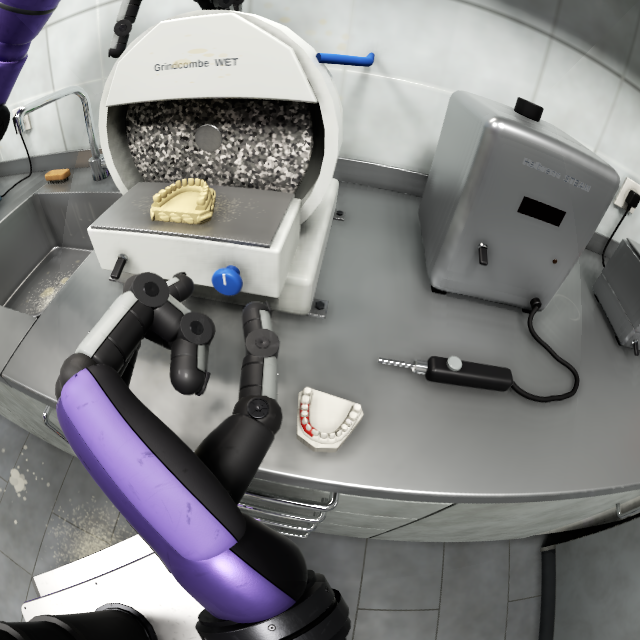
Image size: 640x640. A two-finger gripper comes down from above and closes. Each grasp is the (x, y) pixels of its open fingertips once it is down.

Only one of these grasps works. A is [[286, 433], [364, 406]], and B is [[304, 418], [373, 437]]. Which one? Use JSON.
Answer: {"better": "A", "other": "finger_hits_object"}

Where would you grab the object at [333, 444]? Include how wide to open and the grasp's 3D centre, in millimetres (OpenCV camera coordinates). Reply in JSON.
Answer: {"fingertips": [[285, 413], [367, 434]], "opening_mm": 87, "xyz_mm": [6, 107, 330]}

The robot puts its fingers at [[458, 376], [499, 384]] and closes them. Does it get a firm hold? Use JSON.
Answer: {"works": false, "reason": "too_narrow"}

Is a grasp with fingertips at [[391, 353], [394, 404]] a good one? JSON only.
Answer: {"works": false, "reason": "off_balance"}

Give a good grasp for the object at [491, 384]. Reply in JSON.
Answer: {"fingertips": [[437, 350], [454, 401]]}

